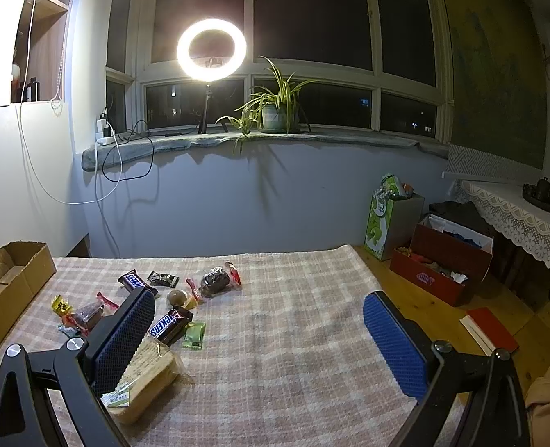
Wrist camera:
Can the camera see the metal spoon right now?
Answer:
No.
